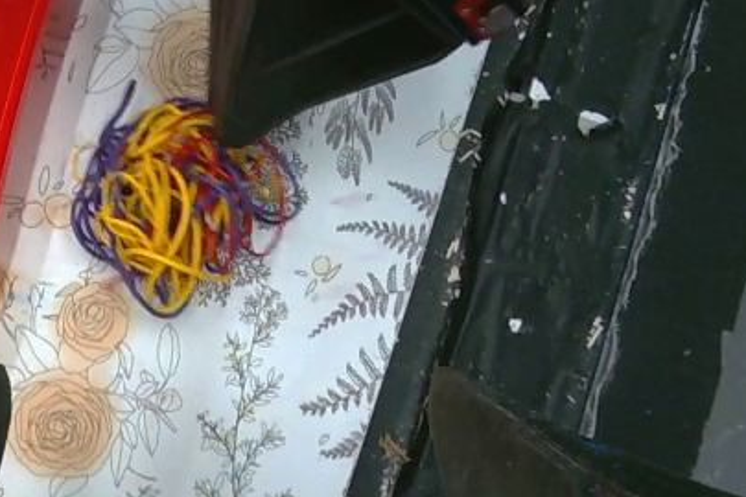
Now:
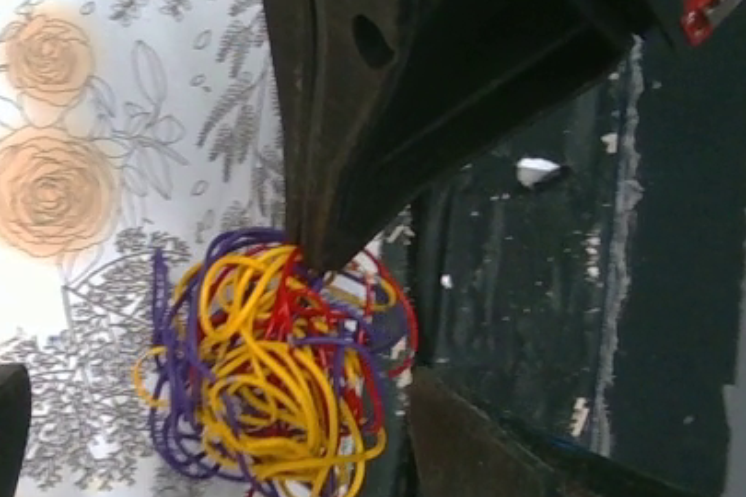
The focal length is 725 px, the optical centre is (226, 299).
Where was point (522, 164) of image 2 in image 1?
[582, 115]
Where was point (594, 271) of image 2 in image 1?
[627, 214]
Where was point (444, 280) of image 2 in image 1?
[501, 197]
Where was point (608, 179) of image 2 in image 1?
[653, 140]
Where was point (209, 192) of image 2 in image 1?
hidden
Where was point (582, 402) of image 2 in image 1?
[599, 320]
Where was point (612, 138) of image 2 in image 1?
[662, 107]
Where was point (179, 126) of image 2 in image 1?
hidden
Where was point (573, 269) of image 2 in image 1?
[611, 210]
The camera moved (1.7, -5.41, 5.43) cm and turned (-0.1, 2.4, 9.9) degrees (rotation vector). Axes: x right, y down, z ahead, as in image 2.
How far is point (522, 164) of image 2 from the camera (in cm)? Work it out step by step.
Same point in image 1: (582, 115)
Lens distortion: small
Corrected for the turn = (582, 115) rotated by (0.1, -2.4, -9.9) degrees = (509, 62)
Parallax in y = 62 - 164 = -102 px
Pixels from centre = 62 - 299 = -237 px
Depth = (focal length * move down - pixels from centre * move ahead) / parallax = (725 * (-5.41) - (-237) * 5.43) / (-102) = (-3922.25 - (-1286.91)) / (-102) = -2635.34 / (-102) = 25.8 cm
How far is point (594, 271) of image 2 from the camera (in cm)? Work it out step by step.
Same point in image 1: (627, 214)
Lens distortion: small
Corrected for the turn = (627, 214) rotated by (0.1, -2.4, -9.9) degrees = (568, 151)
Parallax in y = 151 - 271 = -120 px
Pixels from centre = 151 - 299 = -148 px
Depth = (focal length * move down - pixels from centre * move ahead) / parallax = (725 * (-5.41) - (-148) * 5.43) / (-120) = (-3922.25 - (-803.64)) / (-120) = -3118.61 / (-120) = 26.0 cm
